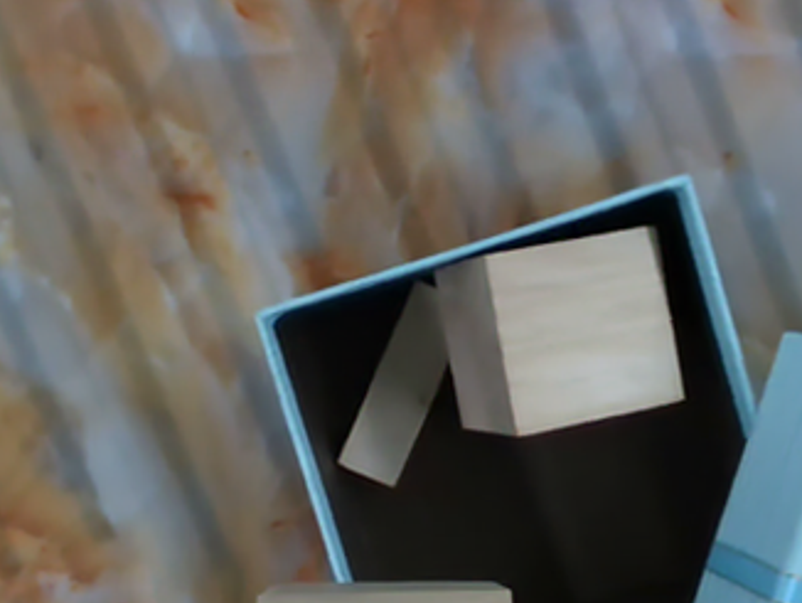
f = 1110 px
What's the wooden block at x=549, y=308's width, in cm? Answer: 7.9 centimeters
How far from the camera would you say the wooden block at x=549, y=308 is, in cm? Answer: 35.6 centimeters
